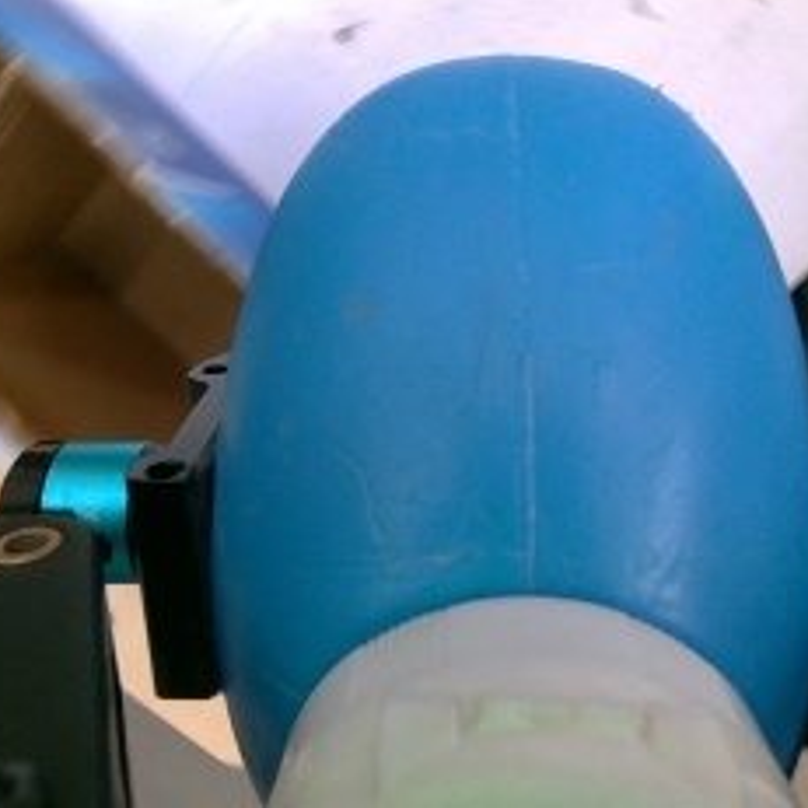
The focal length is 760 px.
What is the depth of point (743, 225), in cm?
8.6
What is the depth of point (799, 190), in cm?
39.1
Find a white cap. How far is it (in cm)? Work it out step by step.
Pixel: (526, 701)
Endpoints: (309, 703), (743, 703)
Size in the image = 743 − 309 = 434 px
True size ≈ 3.4 cm
Distance = focal length × true size / size in the image = 760 × 3.4 / 434 = 6.0 cm
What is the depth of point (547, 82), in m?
0.090
